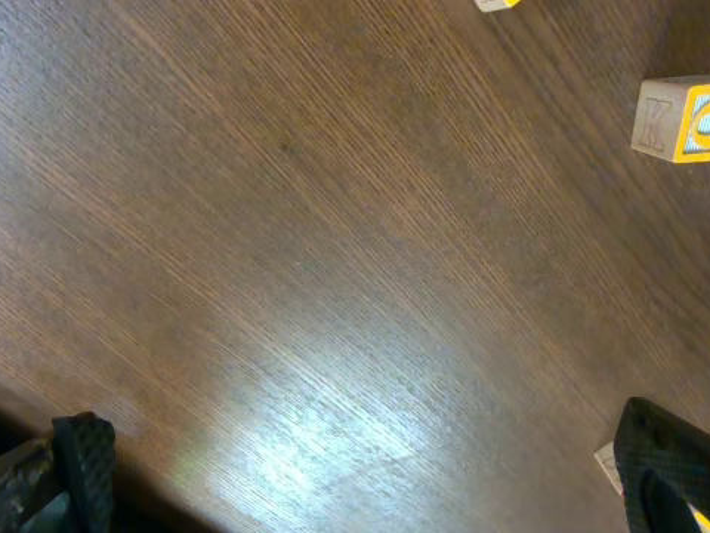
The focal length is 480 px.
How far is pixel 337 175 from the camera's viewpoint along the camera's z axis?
22.2 cm

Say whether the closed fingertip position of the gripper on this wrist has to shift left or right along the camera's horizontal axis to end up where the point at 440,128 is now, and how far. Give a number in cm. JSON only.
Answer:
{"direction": "right", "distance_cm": 4.0}

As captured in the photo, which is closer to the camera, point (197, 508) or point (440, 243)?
point (440, 243)

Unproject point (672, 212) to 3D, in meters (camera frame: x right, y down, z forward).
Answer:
(0.158, -0.027, 0.239)

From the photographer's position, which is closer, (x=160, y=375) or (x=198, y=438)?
(x=160, y=375)

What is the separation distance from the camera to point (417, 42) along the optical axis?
0.200m

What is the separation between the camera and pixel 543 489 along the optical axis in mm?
319

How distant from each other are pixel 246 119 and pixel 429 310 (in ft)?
0.432

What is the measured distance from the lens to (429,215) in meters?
0.233

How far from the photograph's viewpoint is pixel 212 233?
0.759ft

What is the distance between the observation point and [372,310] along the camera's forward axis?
0.832 feet

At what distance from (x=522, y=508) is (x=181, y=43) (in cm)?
34.2

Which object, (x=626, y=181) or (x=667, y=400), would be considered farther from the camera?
(x=667, y=400)

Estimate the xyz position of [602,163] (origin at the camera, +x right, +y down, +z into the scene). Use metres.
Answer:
(0.117, -0.049, 0.227)

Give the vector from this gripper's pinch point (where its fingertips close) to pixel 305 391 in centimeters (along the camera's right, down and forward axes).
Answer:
(-2.6, 3.8, 17.9)

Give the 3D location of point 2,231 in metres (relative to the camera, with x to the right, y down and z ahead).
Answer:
(-0.168, -0.017, 0.225)

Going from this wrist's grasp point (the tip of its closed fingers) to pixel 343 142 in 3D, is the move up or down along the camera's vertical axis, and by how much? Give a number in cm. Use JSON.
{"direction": "up", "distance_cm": 8.9}

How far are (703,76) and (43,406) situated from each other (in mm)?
368

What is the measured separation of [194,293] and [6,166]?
0.330 feet

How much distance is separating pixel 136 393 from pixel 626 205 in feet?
0.912

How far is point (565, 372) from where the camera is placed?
0.913 ft

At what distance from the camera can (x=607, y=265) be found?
25.0 cm

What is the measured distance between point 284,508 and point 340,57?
0.275 meters

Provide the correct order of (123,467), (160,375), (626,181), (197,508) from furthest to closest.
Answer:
(197,508)
(160,375)
(626,181)
(123,467)

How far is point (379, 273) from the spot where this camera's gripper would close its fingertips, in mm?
153

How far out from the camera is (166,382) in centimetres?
26.7

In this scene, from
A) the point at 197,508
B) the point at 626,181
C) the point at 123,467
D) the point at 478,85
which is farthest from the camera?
the point at 197,508
